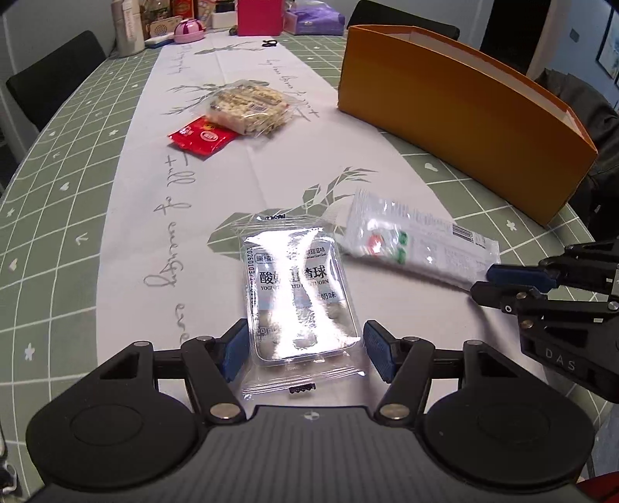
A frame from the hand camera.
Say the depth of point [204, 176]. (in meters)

0.237 m

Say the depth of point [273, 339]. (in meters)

0.144 m

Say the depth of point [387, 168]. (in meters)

0.265 m

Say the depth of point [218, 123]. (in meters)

0.267 m

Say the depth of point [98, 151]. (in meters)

0.260 m

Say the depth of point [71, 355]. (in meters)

0.135 m

